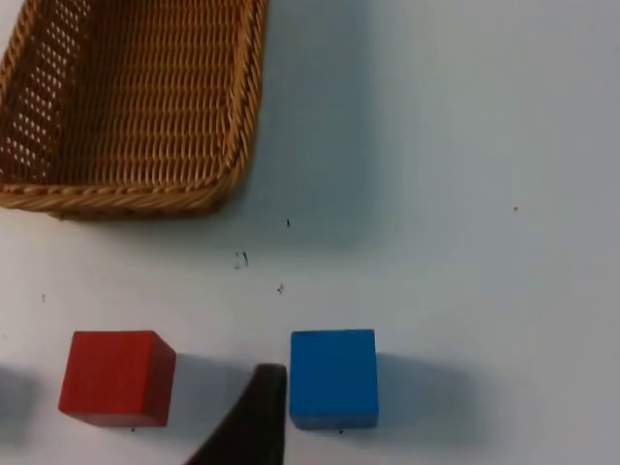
[INFO] which nearer the point at (103, 192) or the point at (18, 66): The point at (103, 192).
[INFO] the point at (505, 386) distance from viewpoint: 15.0 inches.
[INFO] the point at (392, 321) depth: 16.0 inches.
[INFO] the point at (443, 25) distance to camera: 21.0 inches.
[INFO] range to the point at (444, 316): 16.0 inches.
[INFO] distance camera to the point at (537, 406): 14.7 inches.
[INFO] est. distance the point at (392, 321) to the point at (18, 66): 13.4 inches.
